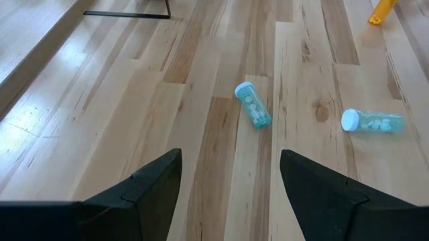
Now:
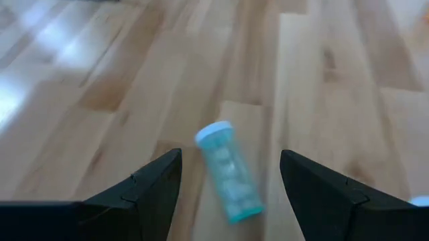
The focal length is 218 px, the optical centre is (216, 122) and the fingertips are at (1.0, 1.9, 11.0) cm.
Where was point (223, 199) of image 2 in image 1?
[251, 118]
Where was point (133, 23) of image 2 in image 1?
[183, 32]
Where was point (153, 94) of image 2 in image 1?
[204, 73]
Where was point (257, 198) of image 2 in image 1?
[268, 116]
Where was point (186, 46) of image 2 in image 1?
[219, 46]
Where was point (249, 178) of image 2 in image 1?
[263, 108]
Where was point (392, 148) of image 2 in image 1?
[339, 97]
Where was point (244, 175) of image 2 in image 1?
[261, 107]
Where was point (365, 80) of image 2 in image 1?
[328, 60]
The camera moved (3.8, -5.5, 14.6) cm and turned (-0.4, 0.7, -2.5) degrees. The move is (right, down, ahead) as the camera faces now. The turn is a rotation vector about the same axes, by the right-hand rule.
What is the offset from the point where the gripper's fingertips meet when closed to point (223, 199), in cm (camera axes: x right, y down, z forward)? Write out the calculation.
Match in image 1: (251, 118)
Lens distortion: small
Corrected for the turn = (251, 118) rotated by (0.4, -0.7, 2.5) degrees = (248, 118)
Disparity in y = 118 - 199 = -81 px
Pixels from centre = 118 - 122 = -4 px
Depth = (focal length * move down - pixels from centre * move ahead) / disparity = (218 * (-5.5) - (-4) * 14.6) / (-81) = (-1199 - (-58.4)) / (-81) = -1140.6 / (-81) = 14.1 cm
Right of the camera = (x - centre x) * depth / focal length = (223 - 216) * 14.1 / 218 = 0.5 cm
Down from the camera = (y - centre y) * depth / focal length = (199 - 122) * 14.1 / 218 = 5.0 cm
From the fingertips = (right, down, depth) - fingertips = (0.5, 5.0, 14.1) - (1.0, 1.9, 11.0) = (-0.5, 3.1, 3.1) cm
Between the fingers? no
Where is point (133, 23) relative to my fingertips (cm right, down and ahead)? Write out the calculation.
Match in image 1: (183, 32)
Lens distortion: small
Corrected for the turn = (183, 32) rotated by (0.4, -0.7, 2.5) degrees = (184, 29)
Disparity in x = 184 - 133 = 51 px
Pixels from centre = 184 - 216 = -32 px
Depth = (focal length * move right - pixels from centre * move ahead) / disparity = (218 * 3.8 - (-32) * 14.6) / 51 = (828.4 - (-467.2)) / 51 = 1295.6 / 51 = 25.4 cm
Right of the camera = (x - centre x) * depth / focal length = (133 - 216) * 25.4 / 218 = -9.7 cm
Down from the camera = (y - centre y) * depth / focal length = (23 - 122) * 25.4 / 218 = -11.5 cm
From the fingertips = (right, down, depth) - fingertips = (-9.7, -11.5, 25.4) - (1.0, 1.9, 11.0) = (-10.7, -13.4, 14.4) cm
Between the fingers? no
